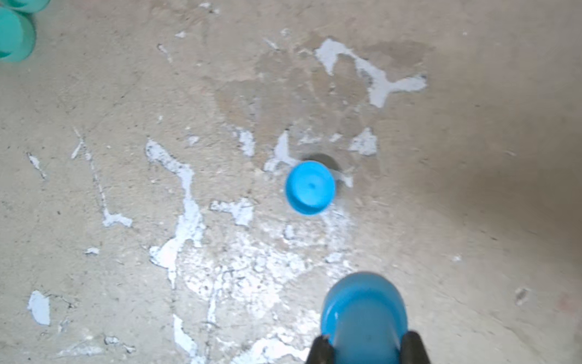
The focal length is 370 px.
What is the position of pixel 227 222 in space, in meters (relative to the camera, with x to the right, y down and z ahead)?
(-0.032, 0.019, 0.210)

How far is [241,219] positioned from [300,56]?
87mm

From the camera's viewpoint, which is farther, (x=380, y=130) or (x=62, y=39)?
(x=62, y=39)

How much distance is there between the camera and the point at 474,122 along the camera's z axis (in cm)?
18.1

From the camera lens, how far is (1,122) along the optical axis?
0.758ft

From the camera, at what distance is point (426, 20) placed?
183mm

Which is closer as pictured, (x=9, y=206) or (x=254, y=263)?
(x=254, y=263)

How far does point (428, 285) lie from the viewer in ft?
0.62

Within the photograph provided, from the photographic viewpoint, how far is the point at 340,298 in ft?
0.36

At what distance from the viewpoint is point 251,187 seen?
0.21 metres

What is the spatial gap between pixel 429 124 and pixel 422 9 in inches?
2.31

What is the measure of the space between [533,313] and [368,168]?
11.2cm

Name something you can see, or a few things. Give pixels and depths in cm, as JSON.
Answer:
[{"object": "blue stamp", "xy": [362, 311], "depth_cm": 10.1}, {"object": "loose blue cap", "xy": [311, 186], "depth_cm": 19.8}]

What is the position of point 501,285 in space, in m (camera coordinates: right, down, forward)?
(0.111, 0.051, 0.183)

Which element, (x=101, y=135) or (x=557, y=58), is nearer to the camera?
(x=557, y=58)

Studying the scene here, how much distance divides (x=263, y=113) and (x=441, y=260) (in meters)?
0.12

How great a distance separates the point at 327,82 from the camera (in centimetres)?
19.5

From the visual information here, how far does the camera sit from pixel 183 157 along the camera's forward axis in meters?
0.21
